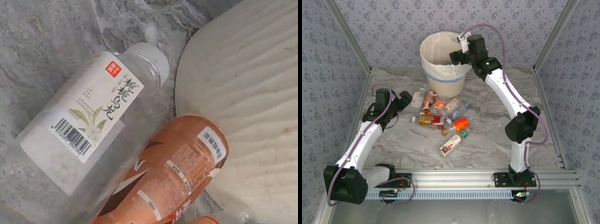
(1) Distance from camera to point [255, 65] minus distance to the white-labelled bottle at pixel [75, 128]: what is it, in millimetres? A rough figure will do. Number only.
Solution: 64
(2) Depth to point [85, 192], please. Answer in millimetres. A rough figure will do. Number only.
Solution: 295
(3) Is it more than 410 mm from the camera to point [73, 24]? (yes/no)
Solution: no
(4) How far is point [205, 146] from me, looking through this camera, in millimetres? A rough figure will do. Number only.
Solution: 299
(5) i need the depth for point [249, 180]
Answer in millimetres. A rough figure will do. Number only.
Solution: 333
